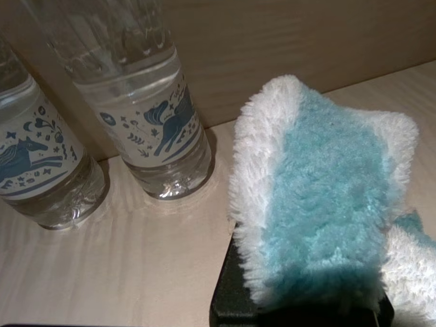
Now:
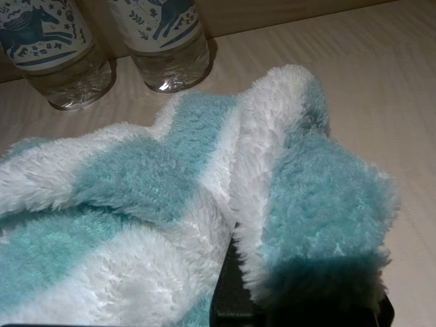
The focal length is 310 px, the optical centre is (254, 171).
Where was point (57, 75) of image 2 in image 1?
[46, 199]
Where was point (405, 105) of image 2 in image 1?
[430, 197]
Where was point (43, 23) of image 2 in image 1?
[30, 153]
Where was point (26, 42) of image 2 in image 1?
[11, 174]
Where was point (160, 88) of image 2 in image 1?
[161, 195]
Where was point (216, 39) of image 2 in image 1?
[213, 128]
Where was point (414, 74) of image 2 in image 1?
[429, 157]
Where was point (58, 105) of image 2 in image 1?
[48, 226]
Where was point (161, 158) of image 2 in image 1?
out of view
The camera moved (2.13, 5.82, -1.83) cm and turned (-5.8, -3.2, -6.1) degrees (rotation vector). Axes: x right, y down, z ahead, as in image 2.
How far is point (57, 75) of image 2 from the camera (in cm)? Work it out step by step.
Same point in image 1: (46, 199)
Lens distortion: small
Corrected for the turn = (46, 199) rotated by (5.8, 3.2, 6.1) degrees = (70, 147)
Shift in y = 147 − 75 = 72 px
Pixels from centre = 147 − 171 = -24 px
Depth = (focal length × move down − pixels from centre × move ahead) ÷ shift = (310 × 5.82 − (-24) × (-1.83)) ÷ 72 = (1804.2 − 43.92) ÷ 72 = 1760.28 ÷ 72 = 24.4 cm
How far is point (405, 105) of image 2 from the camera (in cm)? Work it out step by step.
Same point in image 1: (430, 197)
Lens distortion: small
Corrected for the turn = (430, 197) rotated by (5.8, 3.2, 6.1) degrees = (450, 186)
Shift in y = 186 − 105 = 81 px
Pixels from centre = 186 − 171 = 15 px
Depth = (focal length × move down − pixels from centre × move ahead) ÷ shift = (310 × 5.82 − 15 × (-1.83)) ÷ 81 = (1804.2 − (-27.45)) ÷ 81 = 1831.65 ÷ 81 = 22.6 cm
